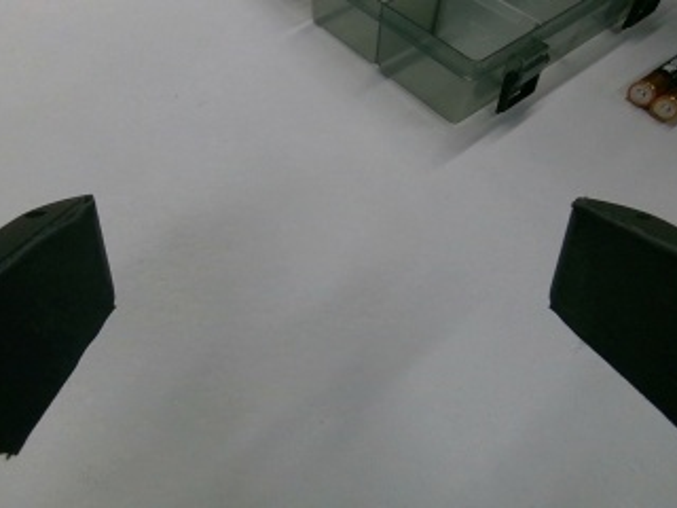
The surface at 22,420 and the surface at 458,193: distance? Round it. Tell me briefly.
The distance separating the surface at 22,420 and the surface at 458,193 is roughly 21 centimeters.
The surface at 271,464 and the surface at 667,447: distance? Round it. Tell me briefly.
The distance separating the surface at 271,464 and the surface at 667,447 is roughly 15 centimeters.
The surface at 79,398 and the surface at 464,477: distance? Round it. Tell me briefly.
The distance separating the surface at 79,398 and the surface at 464,477 is roughly 15 centimeters.
